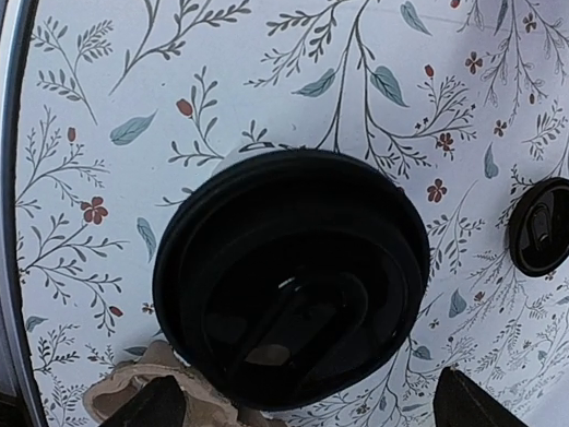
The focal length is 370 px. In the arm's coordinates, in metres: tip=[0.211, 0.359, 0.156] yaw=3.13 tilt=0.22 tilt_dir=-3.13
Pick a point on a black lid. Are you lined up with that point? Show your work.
Black lid: at (546, 222)
Spot straight below the gripper: (250, 194)
Error right in the image ≈ 0.251 m
Error up in the image ≈ -0.050 m
Image right, in the arm's axes = (cos(yaw), sin(yaw)) = (cos(3.13), sin(3.13)) = (-1.000, 0.012)
Image up, in the arm's axes = (-sin(yaw), cos(yaw)) = (-0.012, -1.000)
Move = error right * image right + error up * image up = 0.251 * (-1.000, 0.012) + (-0.050) * (-0.012, -1.000) = (-0.250, 0.053) m
Goal = tip + move = (0.211, 0.359) + (-0.250, 0.053) = (-0.039, 0.412) m
Distance to move = sqrt((-0.250)^2 + 0.053^2) = 0.256 m
Lined up (within 0.02 m)? 0.256 >= 0.02, so no
